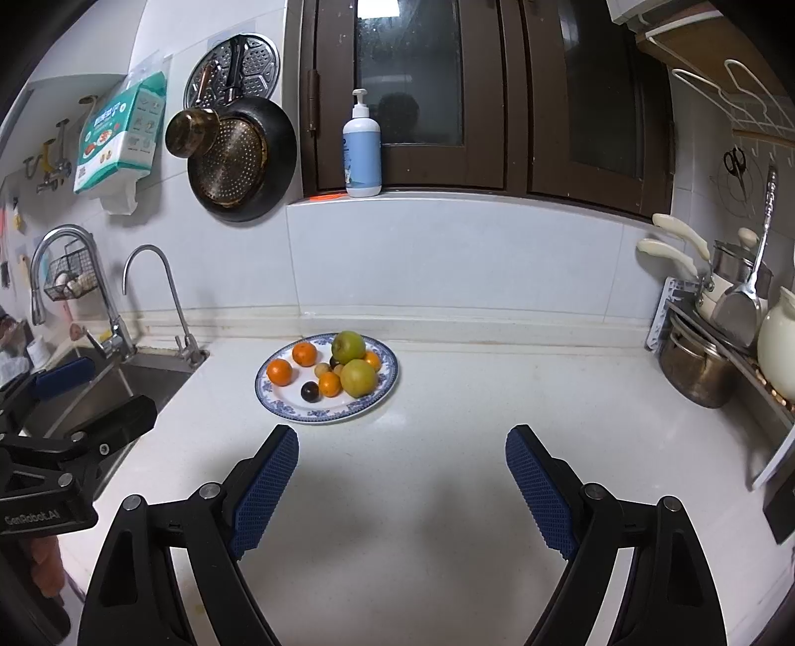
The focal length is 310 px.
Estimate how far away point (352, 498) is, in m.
0.28
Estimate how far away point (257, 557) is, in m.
0.21
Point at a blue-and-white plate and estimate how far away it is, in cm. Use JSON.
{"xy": [285, 402], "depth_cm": 38.8}
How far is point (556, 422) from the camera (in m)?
0.36
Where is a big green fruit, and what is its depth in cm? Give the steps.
Location: (349, 344)
Edges: (332, 351), (363, 341)
Size in pixels = √((363 - 332)² + (351 - 341)²) = 33 px
True size ≈ 4.7 cm
Distance from the camera = focal length · true size / size in pixels = 310 · 4.7 / 33 = 44.2 cm
